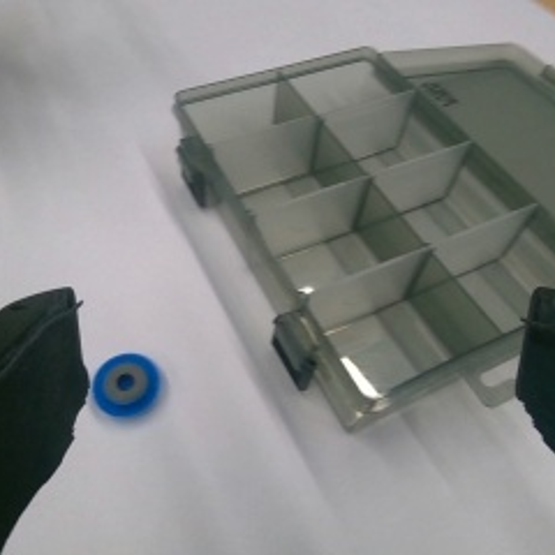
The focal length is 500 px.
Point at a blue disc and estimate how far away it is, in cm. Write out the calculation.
Location: (126, 378)
Edge pixels: (126, 354), (126, 415)
Size in the image = 415 − 354 = 61 px
Real size ≈ 2.6 cm
Distance from the camera = focal length × real size ÷ size in the image = 500 × 2.6 ÷ 61 = 21.3 cm
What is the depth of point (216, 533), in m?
0.185
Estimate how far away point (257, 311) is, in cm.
24.1
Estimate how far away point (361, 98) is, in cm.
32.6
